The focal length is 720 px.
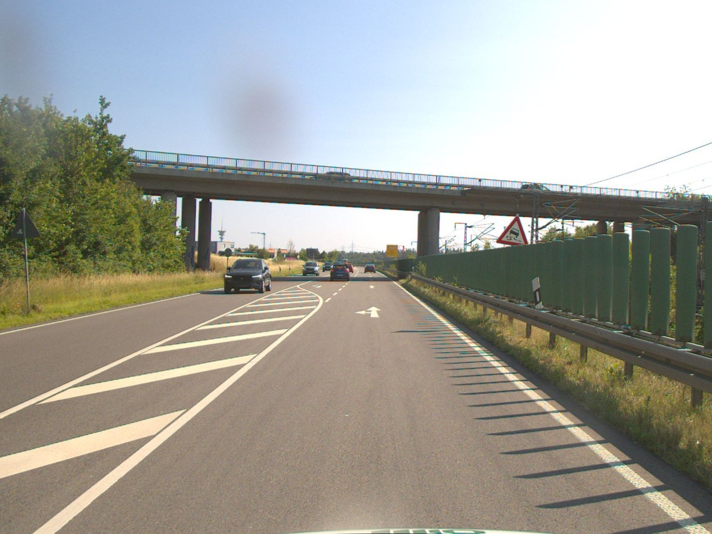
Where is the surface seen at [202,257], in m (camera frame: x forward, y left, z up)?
(71.26, 15.05, 0.89)

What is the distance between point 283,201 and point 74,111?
39605 millimetres

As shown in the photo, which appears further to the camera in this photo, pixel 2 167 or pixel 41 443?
pixel 2 167

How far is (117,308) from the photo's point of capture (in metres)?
23.1

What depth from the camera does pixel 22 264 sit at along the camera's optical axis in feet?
89.1

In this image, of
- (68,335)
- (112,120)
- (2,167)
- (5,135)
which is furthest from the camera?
(112,120)

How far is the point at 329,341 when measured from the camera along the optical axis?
13994 mm

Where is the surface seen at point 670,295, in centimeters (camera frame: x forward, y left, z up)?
(818, -366, -32)

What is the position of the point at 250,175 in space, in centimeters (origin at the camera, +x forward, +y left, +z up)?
(5898, 860, 708)

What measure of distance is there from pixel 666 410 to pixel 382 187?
57.3 m

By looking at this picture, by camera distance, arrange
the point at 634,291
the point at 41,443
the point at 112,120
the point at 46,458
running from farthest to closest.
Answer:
1. the point at 112,120
2. the point at 634,291
3. the point at 41,443
4. the point at 46,458

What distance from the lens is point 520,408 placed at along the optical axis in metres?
7.63

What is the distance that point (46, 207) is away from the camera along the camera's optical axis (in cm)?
2694

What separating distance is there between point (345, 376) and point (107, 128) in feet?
120

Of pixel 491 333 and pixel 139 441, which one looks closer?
pixel 139 441

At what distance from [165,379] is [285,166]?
5190cm

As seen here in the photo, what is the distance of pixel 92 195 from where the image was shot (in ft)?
111

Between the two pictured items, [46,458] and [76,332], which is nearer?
[46,458]

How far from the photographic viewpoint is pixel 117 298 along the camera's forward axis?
26.8 metres

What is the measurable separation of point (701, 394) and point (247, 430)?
15.0 feet

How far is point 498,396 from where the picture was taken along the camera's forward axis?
8305 mm

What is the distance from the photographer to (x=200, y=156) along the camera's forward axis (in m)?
57.5

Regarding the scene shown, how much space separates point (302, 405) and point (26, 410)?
2.78 m
